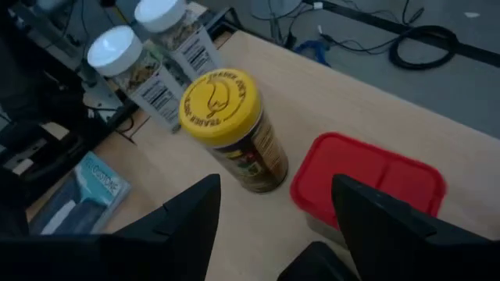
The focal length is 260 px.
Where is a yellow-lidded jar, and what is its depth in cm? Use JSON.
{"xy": [223, 117], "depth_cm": 13.6}
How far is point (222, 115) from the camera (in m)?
0.14
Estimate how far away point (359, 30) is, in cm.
147.1
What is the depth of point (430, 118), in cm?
21.1
